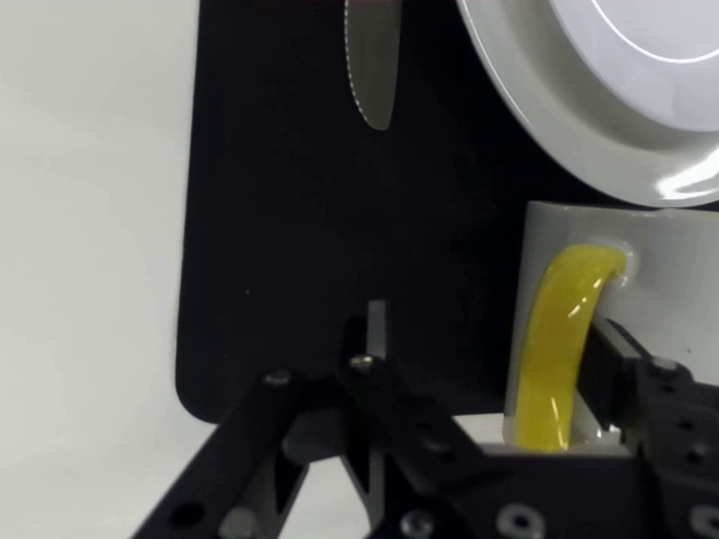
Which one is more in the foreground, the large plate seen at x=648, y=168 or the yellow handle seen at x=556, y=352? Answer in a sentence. Of the large plate seen at x=648, y=168 and the yellow handle seen at x=556, y=352, the one in front from the camera's view is the yellow handle.
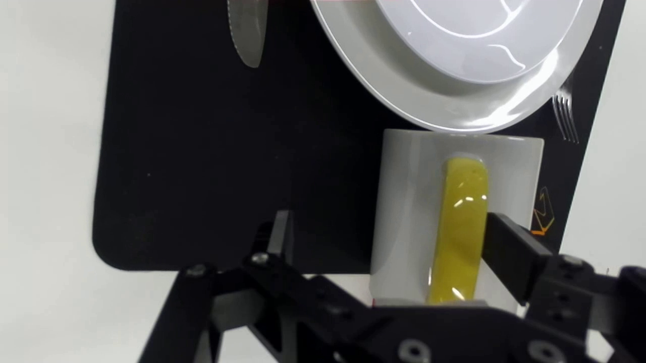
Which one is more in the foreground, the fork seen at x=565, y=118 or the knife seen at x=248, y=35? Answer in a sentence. Of the fork seen at x=565, y=118 and the knife seen at x=248, y=35, the one in front from the camera's view is the knife.
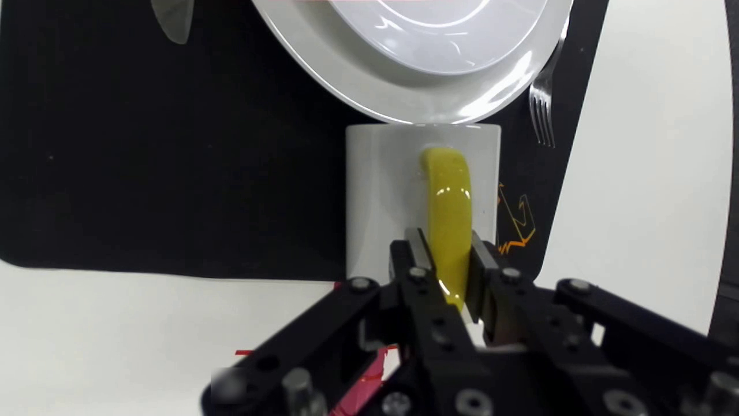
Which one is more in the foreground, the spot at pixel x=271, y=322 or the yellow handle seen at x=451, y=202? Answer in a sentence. Of the spot at pixel x=271, y=322 and the yellow handle seen at x=451, y=202, the one in front from the camera's view is the yellow handle seen at x=451, y=202.
